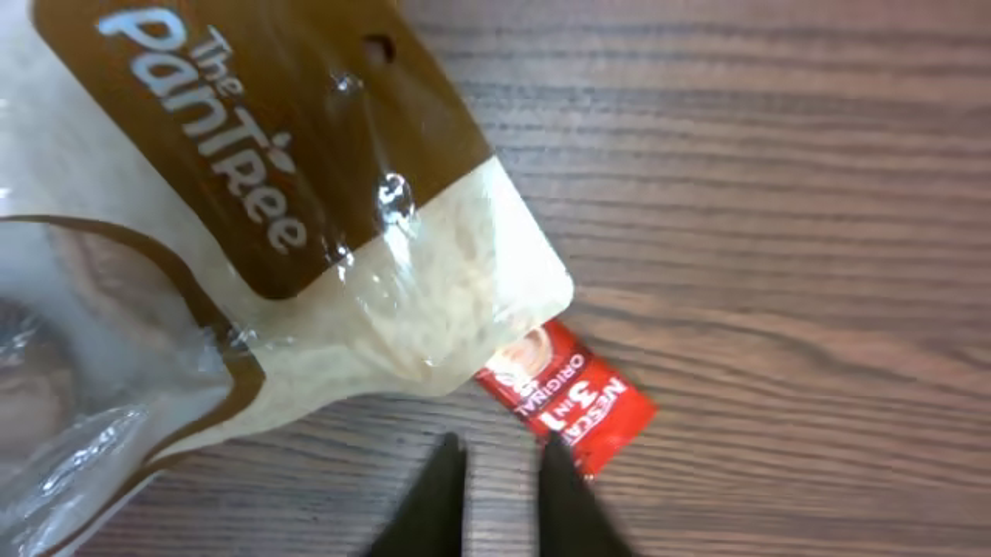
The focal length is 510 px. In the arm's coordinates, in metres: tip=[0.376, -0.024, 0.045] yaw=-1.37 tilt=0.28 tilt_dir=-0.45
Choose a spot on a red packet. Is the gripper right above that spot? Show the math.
Red packet: at (552, 381)
Spot straight below the gripper: (468, 373)
Error right in the picture ≈ 0.025 m
Error up in the picture ≈ -0.007 m
Picture right, in the arm's axes = (cos(yaw), sin(yaw)) = (cos(-1.37), sin(-1.37)) = (0.199, -0.980)
Picture up, in the arm's axes = (-sin(yaw), cos(yaw)) = (0.980, 0.199)
Move = error right × picture right + error up × picture up = 0.025 × (0.199, -0.980) + (-0.007) × (0.980, 0.199) = (-0.002, -0.026) m
Goal = tip + move = (0.376, -0.024) + (-0.002, -0.026) = (0.374, -0.050) m
Distance to move = √((-0.002)² + (-0.026)²) = 0.026 m
Lined up (within 0.02 m)? 0.026 ≥ 0.02, so no
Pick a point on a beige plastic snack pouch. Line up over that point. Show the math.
Beige plastic snack pouch: at (273, 237)
Spot straight below the gripper: (468, 373)
Error right in the picture ≈ -0.045 m
Error up in the picture ≈ 0.037 m
Picture right, in the arm's axes = (cos(yaw), sin(yaw)) = (cos(-1.37), sin(-1.37)) = (0.199, -0.980)
Picture up, in the arm's axes = (-sin(yaw), cos(yaw)) = (0.980, 0.199)
Move = error right × picture right + error up × picture up = -0.045 × (0.199, -0.980) + 0.037 × (0.980, 0.199) = (0.027, 0.051) m
Goal = tip + move = (0.376, -0.024) + (0.027, 0.051) = (0.403, 0.027) m
Distance to move = √(0.027² + 0.051²) = 0.058 m
Lined up before moving (within 0.02 m)? 0.058 ≥ 0.02, so no
